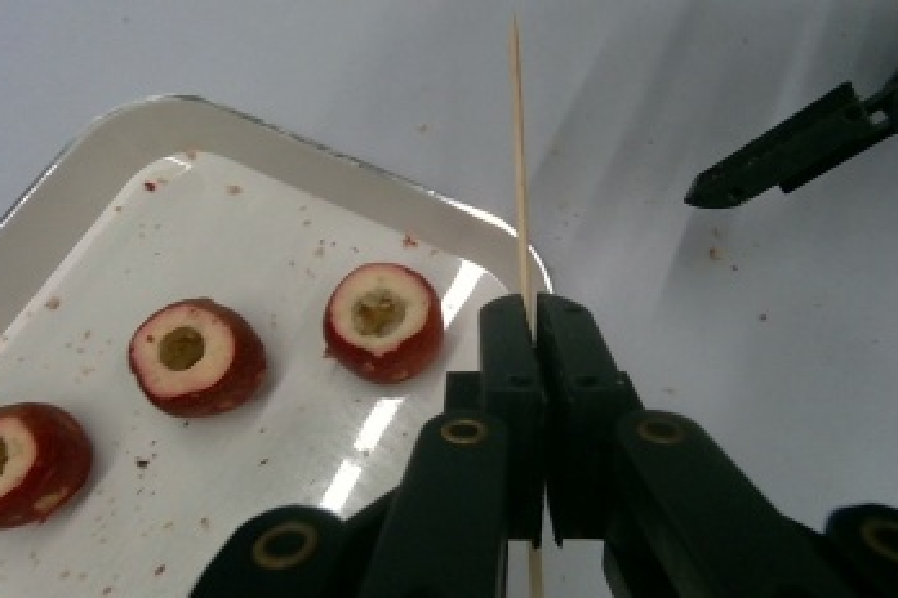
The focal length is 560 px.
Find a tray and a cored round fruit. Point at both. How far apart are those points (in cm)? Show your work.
Tray: at (189, 204), depth ≈ 17.2 cm
Cored round fruit: at (14, 462), depth ≈ 12.7 cm
Gap in the image plane ≈ 7.0 cm
Depth gap = 17.2 − 12.7 = 4.5 cm
Distance = √(gap in the image plane² + depth gap²) = √(7.0² + 4.5²) = 8.3 cm
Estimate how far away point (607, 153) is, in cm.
18.3
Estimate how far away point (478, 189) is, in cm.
17.8
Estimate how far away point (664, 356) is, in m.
0.16
